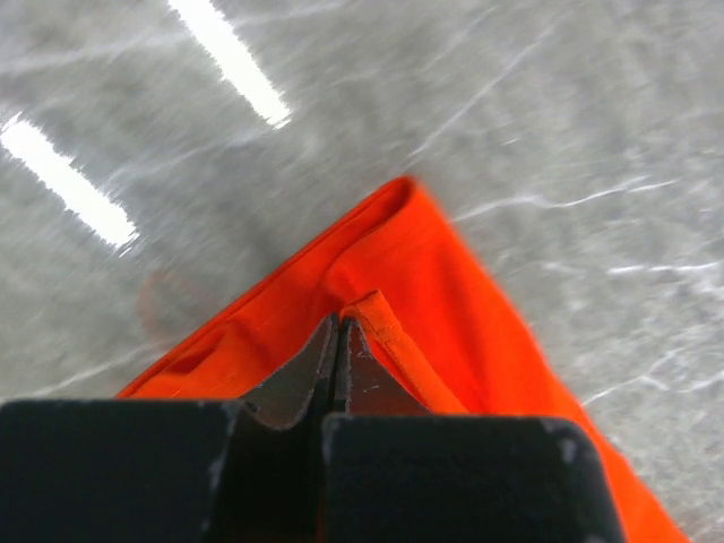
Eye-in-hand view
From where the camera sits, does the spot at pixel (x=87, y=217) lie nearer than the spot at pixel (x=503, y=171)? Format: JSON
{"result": true}
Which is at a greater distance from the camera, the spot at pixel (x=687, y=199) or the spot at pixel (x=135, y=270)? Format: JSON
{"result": "spot at pixel (x=687, y=199)"}
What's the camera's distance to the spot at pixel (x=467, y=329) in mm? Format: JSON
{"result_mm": 208}
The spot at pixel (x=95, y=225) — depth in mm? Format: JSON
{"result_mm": 152}
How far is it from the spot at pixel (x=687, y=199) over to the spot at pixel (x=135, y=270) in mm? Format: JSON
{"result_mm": 270}
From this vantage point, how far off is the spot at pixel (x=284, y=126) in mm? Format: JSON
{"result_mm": 161}
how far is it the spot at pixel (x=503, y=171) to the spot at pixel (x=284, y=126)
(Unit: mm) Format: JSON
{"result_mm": 97}
